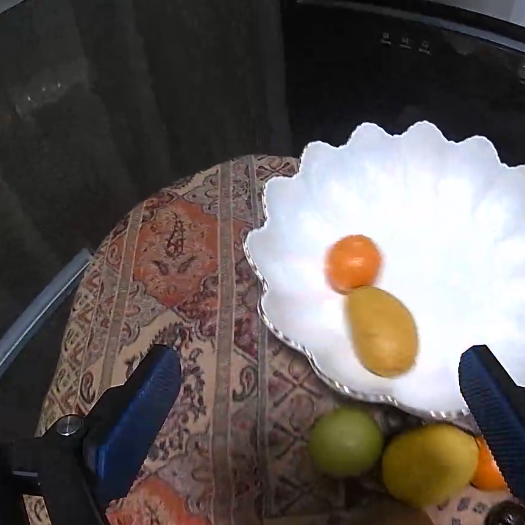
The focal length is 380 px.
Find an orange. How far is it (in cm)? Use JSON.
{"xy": [352, 262], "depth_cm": 29.2}
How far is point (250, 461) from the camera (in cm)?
23.0
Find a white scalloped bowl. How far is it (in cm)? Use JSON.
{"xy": [481, 259], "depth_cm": 32.8}
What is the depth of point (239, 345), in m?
0.290
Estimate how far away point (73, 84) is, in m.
0.313
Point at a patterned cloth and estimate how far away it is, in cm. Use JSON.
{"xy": [227, 523], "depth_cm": 19.8}
